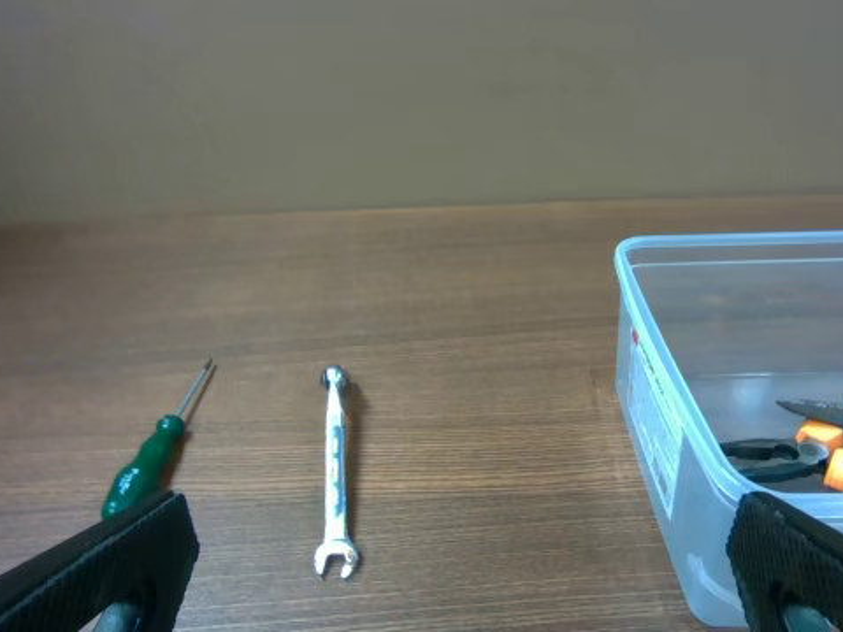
Which border of the frame, right or left, lies nearest the green-handled screwdriver at (139, 480)?
left
A person stands opposite the camera, facing it. Is 'reach right from the wrench at (338, 545)' the right advice for getting the green-handled screwdriver at (139, 480)?
yes
If this image is rotated 90 degrees counterclockwise, would the wrench at (338, 545) end up below or above the gripper?
below
